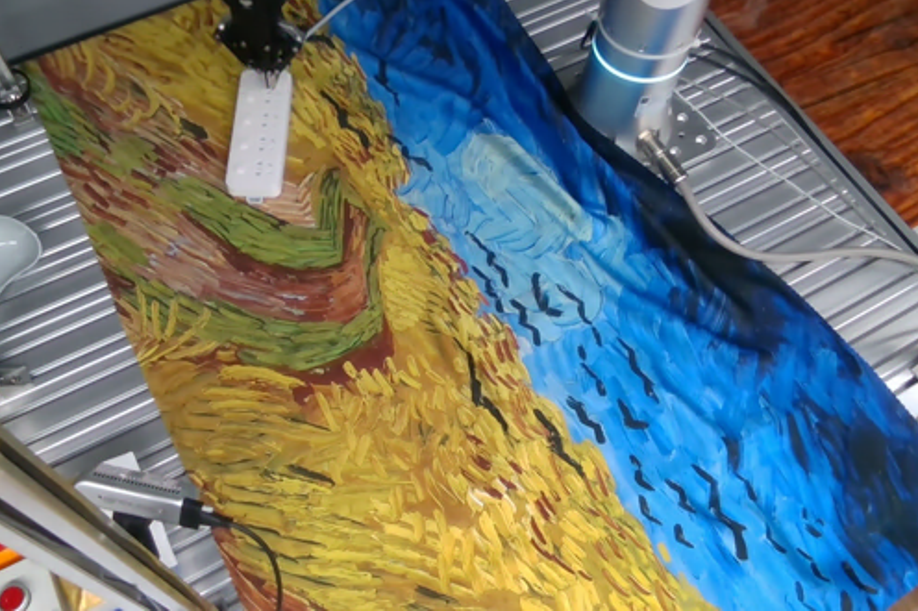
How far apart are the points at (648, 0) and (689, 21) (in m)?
0.063
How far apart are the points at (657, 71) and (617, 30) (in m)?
0.078
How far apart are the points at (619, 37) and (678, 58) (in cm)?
8.1
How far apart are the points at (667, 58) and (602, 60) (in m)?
0.084
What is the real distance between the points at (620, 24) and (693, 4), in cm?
8.8
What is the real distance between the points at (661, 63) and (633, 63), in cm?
3.4
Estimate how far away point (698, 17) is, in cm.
100.9
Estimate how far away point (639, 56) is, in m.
1.047
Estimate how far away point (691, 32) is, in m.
1.025
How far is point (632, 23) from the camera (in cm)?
101.2
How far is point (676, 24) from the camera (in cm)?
99.9
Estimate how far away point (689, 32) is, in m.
1.022
